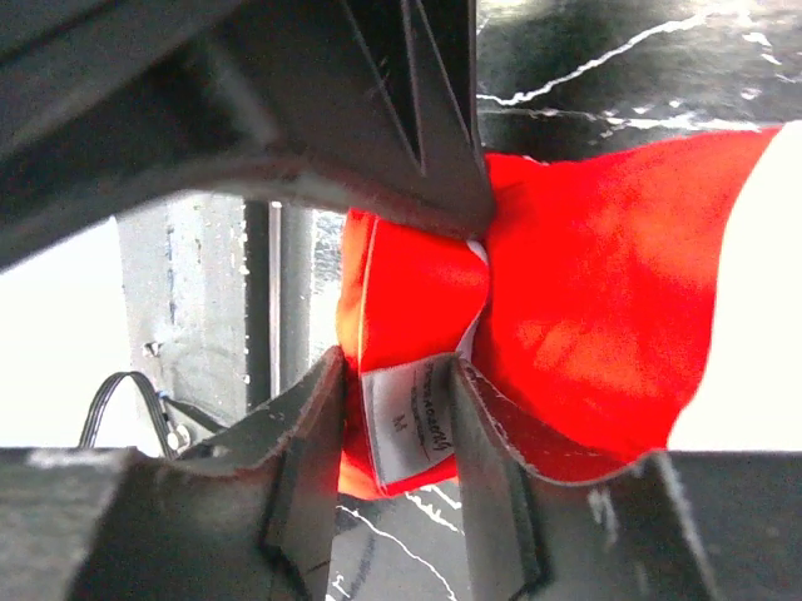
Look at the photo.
Measured only along the gripper's pointing direction, how far away from the fingertips is the red fabric at (603, 244)?
Answer:
0.007 m
Tell me whether the red fabric at (603, 244) sits left of the fingers. Reply YES or NO.
Answer:
NO
How far are the pincers' tips from the size label?
Answer:
0.018 m
